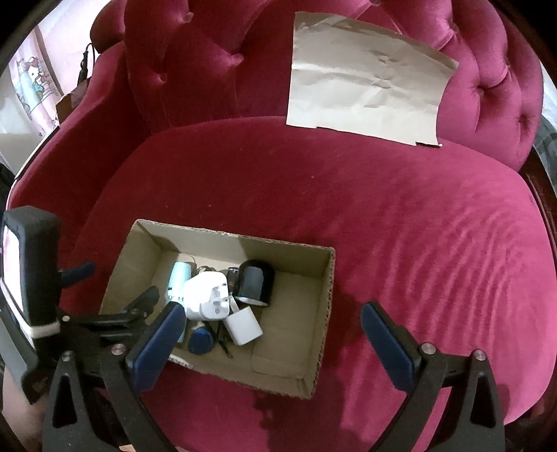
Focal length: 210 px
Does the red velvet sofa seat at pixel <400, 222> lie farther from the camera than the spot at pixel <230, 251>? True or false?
True
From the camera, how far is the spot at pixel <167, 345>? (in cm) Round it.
8
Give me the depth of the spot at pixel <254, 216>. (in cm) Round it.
27
